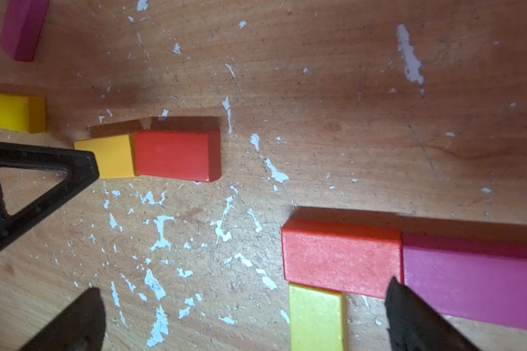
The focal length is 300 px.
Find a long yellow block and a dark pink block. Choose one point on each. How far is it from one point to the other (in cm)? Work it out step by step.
Long yellow block: at (317, 307), depth ≈ 15.9 cm
Dark pink block: at (513, 285), depth ≈ 12.0 cm
Offset in the image plane ≈ 7.7 cm
Depth offset = 15.9 - 12.0 = 3.9 cm
Straight-line distance = sqrt(offset in the image plane^2 + depth offset^2) = sqrt(7.7^2 + 3.9^2) = 8.6 cm
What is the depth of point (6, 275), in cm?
33.1
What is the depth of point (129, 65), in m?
0.222
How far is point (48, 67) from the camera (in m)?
0.266
